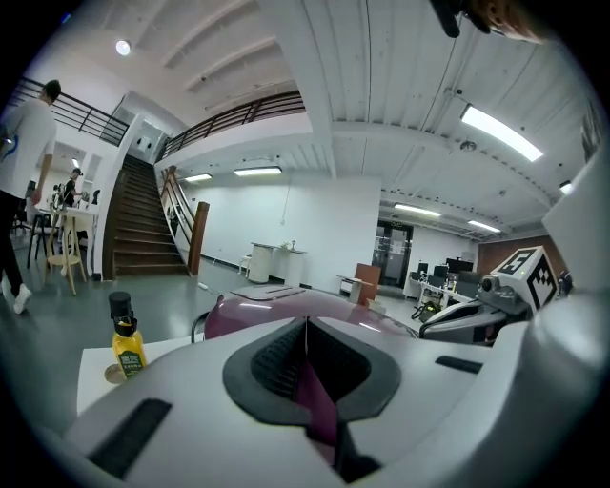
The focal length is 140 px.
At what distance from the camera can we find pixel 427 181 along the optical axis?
7.489 ft

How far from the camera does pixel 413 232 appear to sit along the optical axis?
4402 millimetres

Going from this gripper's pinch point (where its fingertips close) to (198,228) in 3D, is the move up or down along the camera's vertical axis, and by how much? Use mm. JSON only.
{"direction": "up", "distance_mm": 354}

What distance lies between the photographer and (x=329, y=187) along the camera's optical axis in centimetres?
286.8

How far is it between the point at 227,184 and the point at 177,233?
2.73 m

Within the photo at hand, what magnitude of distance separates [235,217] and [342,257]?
278.9 cm

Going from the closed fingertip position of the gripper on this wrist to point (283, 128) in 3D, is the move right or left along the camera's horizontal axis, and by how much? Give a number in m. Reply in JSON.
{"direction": "left", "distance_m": 0.317}

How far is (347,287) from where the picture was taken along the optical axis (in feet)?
7.60

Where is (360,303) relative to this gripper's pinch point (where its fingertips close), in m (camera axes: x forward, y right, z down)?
(2.293, 1.009, 0.984)

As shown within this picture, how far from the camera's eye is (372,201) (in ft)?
8.68

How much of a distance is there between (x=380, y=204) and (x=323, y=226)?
2.14 m

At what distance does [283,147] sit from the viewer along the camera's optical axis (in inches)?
92.54

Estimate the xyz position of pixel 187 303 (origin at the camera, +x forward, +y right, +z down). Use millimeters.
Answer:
(1278, -1294, 637)

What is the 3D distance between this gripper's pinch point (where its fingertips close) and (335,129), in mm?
2216

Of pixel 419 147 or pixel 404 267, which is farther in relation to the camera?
pixel 404 267

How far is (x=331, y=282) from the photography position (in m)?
2.78

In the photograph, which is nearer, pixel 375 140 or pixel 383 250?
pixel 375 140

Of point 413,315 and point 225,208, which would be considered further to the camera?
point 225,208

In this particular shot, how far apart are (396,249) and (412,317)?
2701 millimetres

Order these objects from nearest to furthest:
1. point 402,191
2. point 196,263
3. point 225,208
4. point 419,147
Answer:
point 419,147, point 196,263, point 402,191, point 225,208

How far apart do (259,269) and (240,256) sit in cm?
104.0

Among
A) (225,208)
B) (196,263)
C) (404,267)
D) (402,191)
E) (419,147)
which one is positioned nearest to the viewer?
(419,147)

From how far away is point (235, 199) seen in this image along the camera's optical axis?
3526 millimetres

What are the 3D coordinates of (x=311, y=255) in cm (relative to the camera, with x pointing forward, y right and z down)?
(290.8, 14.0, 20.0)

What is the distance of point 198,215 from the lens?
6.850 ft

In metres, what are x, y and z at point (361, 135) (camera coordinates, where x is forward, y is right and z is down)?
(1.552, 0.754, -1.453)

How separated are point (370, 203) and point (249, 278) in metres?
2.82
